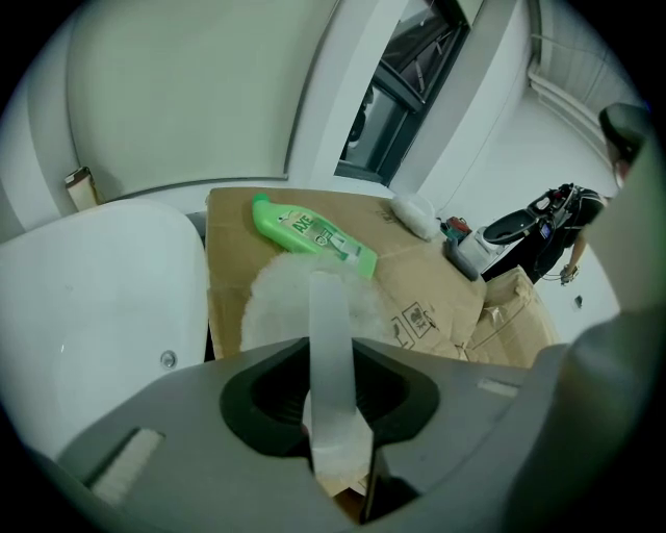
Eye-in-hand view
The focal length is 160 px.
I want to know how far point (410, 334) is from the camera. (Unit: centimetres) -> I'd say 21.0 centimetres.
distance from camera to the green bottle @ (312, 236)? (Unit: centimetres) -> 23.1 centimetres or so.
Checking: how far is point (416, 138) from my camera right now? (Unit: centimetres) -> I'd estimate 85.7 centimetres.
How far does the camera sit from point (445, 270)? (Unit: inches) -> 14.5 inches or so.
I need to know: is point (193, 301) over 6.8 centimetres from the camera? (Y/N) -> Y
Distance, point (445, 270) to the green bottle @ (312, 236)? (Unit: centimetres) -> Somewhere around 37.3 centimetres.
